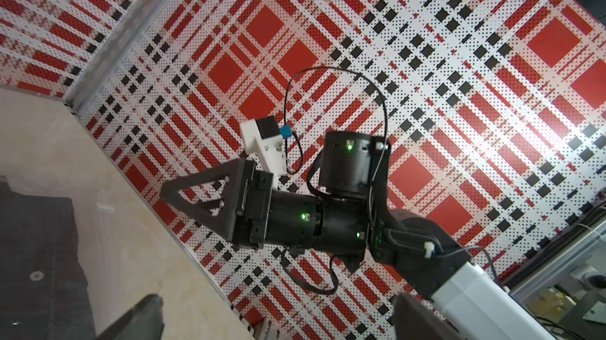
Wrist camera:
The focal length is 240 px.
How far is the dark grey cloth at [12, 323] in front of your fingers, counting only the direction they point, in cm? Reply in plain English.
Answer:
The approach-axis offset between the TCP and the dark grey cloth at [12, 323] is 8.8 centimetres.
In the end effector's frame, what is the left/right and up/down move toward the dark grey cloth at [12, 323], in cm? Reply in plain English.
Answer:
In the gripper's frame, pointing the fingers straight at the dark grey cloth at [12, 323] calls for a shift of 26.4 centimetres left and 14.9 centimetres down.
